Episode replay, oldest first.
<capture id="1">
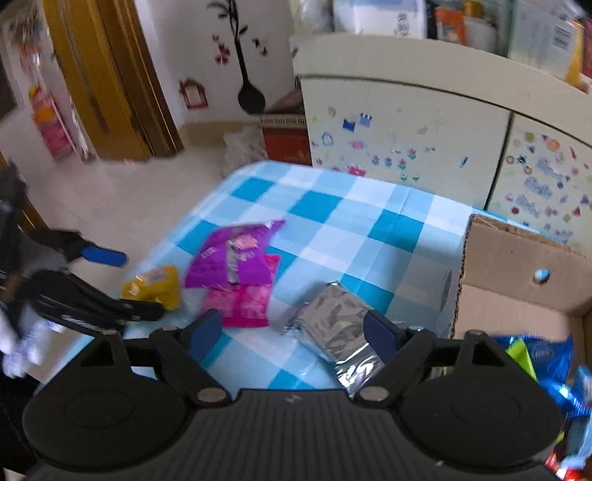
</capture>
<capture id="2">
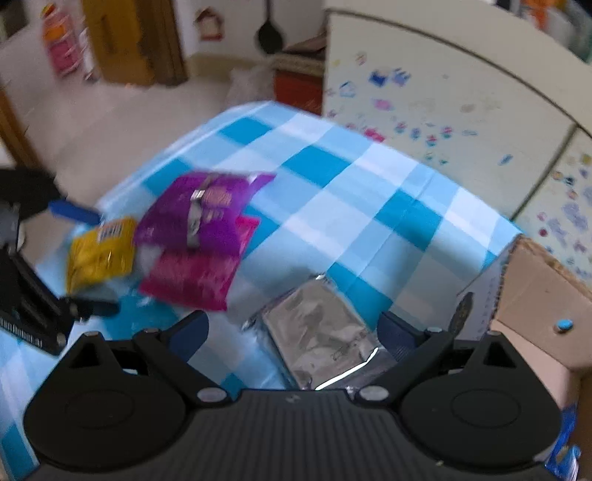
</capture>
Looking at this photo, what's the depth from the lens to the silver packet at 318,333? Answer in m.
around 0.150 m
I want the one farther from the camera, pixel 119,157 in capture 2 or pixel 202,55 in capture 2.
pixel 202,55 in capture 2
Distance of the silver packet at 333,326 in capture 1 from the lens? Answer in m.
around 0.203 m
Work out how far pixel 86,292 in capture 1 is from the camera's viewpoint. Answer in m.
around 0.166 m
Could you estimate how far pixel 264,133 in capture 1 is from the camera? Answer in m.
around 0.613 m
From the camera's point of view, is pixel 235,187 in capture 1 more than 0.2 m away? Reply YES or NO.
YES
